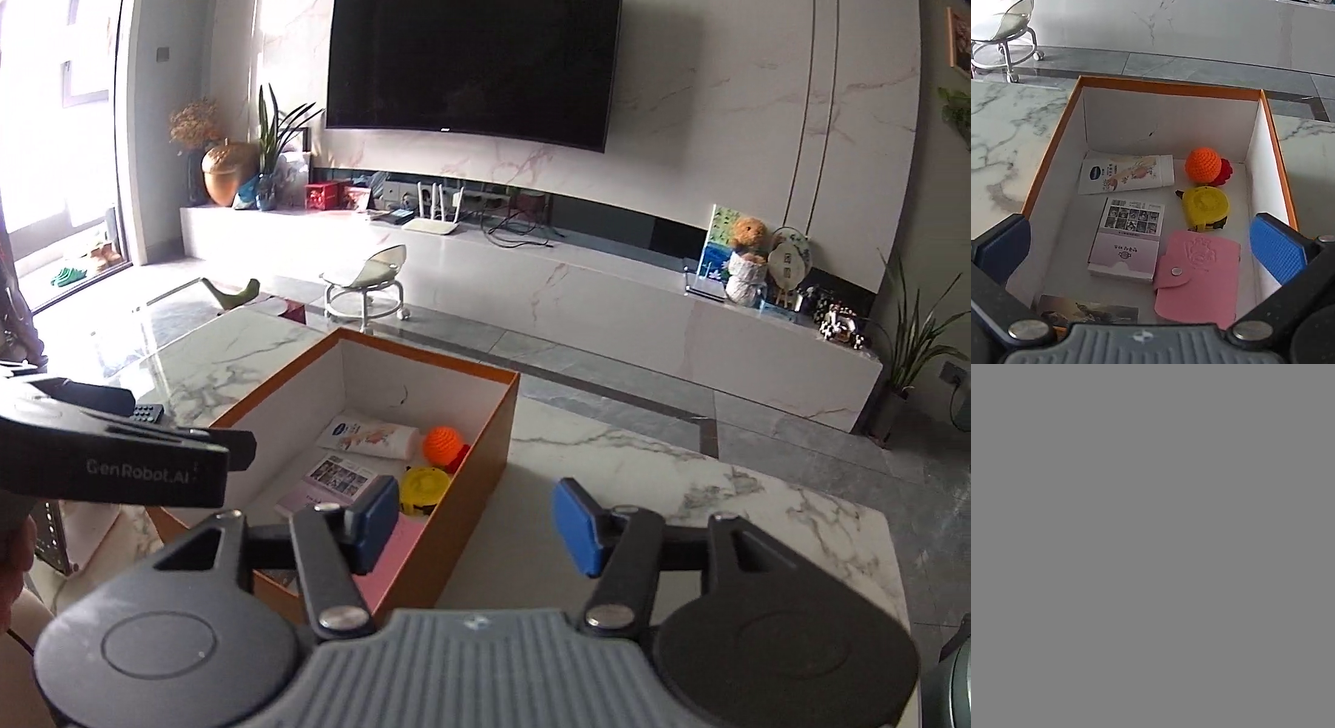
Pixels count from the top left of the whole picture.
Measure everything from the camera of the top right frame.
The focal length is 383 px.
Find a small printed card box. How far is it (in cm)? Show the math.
Pixel: (1128, 239)
Edges: (1096, 234), (1160, 243)
Size in pixels = sqrt((1160 - 1096)**2 + (243 - 234)**2) = 65 px
Actual size ~ 6.4 cm
Depth = focal length * actual size / size in pixels = 383 * 6.4 / 65 = 37.7 cm
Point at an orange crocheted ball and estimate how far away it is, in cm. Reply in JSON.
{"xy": [1205, 165], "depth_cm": 43.2}
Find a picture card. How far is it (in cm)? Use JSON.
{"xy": [1089, 311], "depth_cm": 30.4}
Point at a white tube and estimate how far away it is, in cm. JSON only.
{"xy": [1125, 175], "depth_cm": 44.8}
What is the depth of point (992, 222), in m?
0.407
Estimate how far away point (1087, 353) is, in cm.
5.4
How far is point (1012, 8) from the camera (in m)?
1.318
